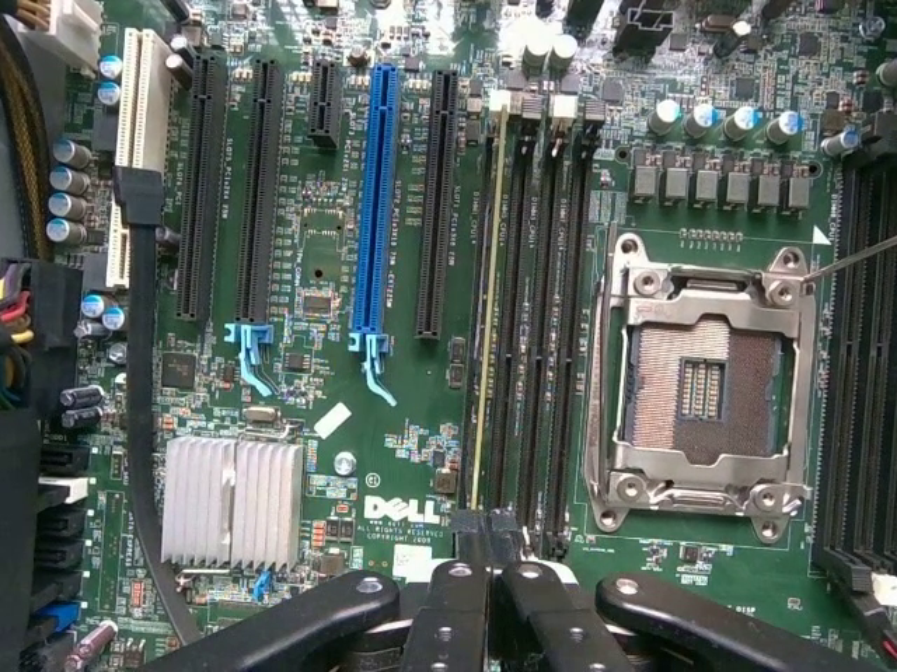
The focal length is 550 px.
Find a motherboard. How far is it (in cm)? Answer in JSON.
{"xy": [456, 192], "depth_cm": 19.2}
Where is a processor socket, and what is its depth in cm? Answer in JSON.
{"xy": [702, 370], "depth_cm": 18.9}
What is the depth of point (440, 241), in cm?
18.8
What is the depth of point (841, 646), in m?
0.191
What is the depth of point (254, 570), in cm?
19.2
